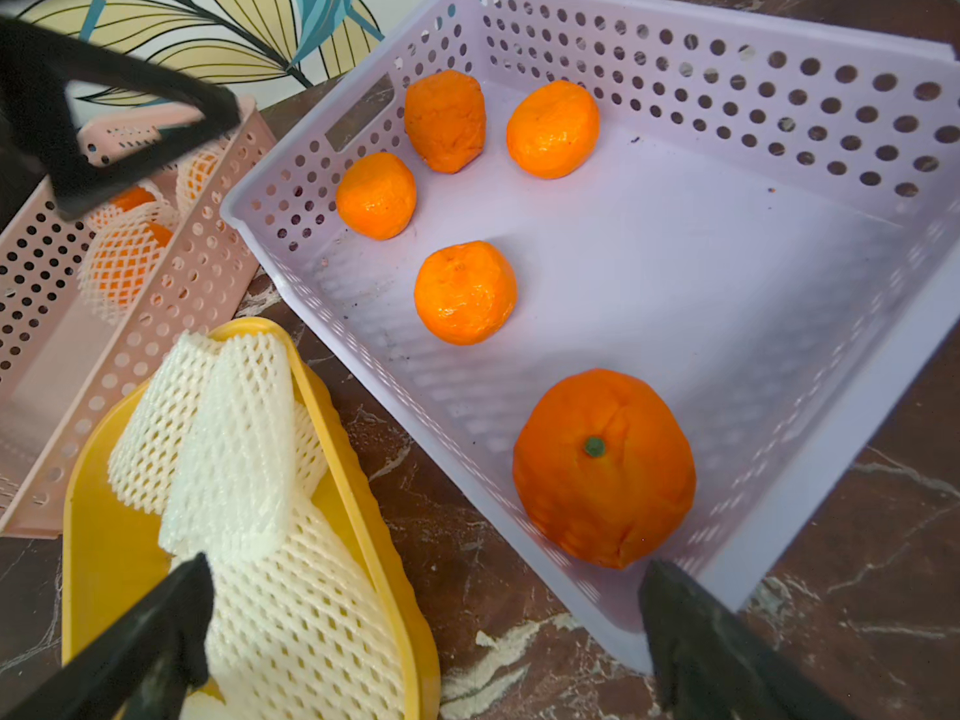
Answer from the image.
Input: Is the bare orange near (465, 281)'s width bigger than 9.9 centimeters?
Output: No.
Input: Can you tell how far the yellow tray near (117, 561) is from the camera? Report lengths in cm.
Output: About 26.1 centimeters.
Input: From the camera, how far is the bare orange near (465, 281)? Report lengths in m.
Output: About 0.256 meters.
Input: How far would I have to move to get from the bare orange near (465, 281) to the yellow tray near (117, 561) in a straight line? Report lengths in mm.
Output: About 258 millimeters.
